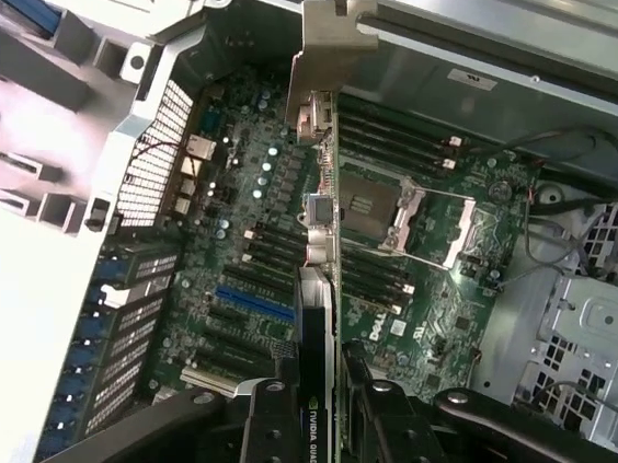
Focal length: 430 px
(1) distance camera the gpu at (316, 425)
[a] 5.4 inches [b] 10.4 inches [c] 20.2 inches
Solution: a
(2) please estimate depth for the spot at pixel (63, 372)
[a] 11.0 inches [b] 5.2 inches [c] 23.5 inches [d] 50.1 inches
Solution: a
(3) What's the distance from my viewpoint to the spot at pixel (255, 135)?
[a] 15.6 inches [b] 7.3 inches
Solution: a
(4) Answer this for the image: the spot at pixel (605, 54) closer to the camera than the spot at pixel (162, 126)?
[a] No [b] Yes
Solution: a
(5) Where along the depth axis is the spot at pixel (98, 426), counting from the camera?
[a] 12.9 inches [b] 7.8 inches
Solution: a
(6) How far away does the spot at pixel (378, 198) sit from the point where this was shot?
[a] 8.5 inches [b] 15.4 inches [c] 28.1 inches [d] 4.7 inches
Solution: b
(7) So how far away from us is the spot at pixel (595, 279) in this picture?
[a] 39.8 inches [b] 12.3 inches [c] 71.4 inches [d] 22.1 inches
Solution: b
